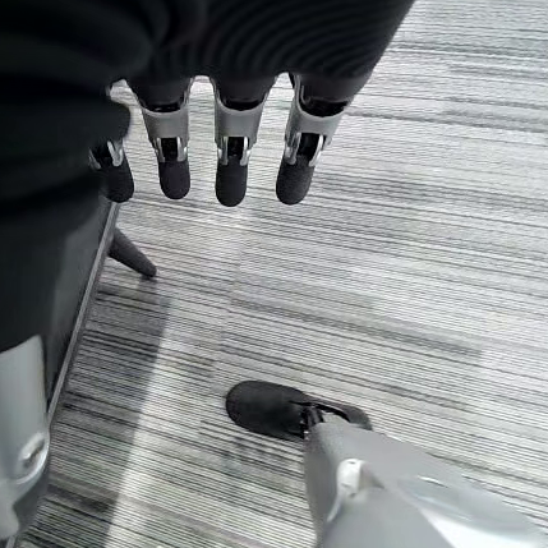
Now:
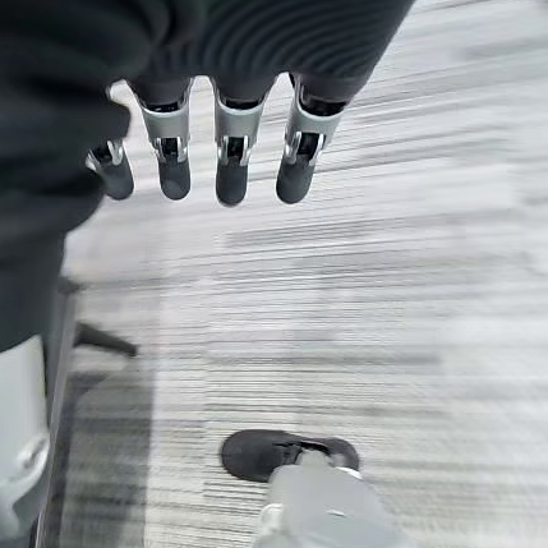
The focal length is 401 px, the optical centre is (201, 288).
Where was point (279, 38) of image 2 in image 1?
on the gripper
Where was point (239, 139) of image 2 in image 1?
on the gripper
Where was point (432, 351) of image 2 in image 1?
[473, 342]
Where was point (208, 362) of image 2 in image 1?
[231, 302]
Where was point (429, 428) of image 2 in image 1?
[450, 417]
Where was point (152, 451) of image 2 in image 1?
[153, 377]
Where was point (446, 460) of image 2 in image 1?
[459, 451]
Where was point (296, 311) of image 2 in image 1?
[337, 268]
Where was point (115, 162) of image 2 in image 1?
on the gripper
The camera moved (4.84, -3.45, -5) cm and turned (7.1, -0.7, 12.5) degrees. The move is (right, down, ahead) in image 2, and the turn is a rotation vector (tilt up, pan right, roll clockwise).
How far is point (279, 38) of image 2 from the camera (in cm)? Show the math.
Same point in image 1: it moves with the camera, so can't triangulate
Estimated depth ≈ 7.6 cm
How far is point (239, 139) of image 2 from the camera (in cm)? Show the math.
Same point in image 1: it moves with the camera, so can't triangulate
Estimated depth ≈ 15.5 cm
